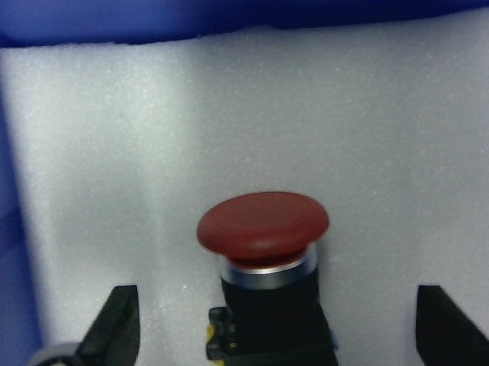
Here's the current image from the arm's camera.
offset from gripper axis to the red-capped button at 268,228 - 0.2 in to the left, 1.3 in up.
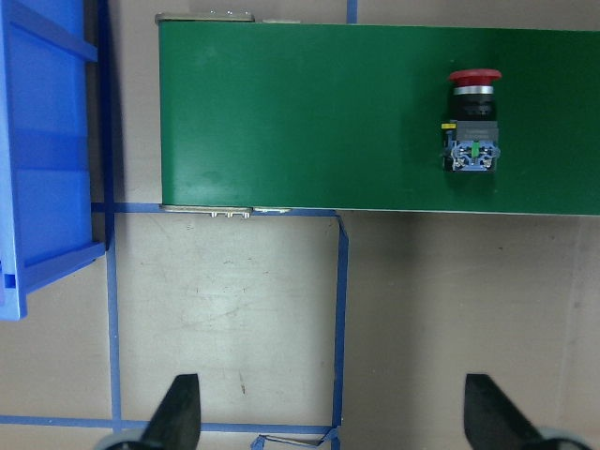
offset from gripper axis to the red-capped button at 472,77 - 4.7 in to the right, 6.0 in up.
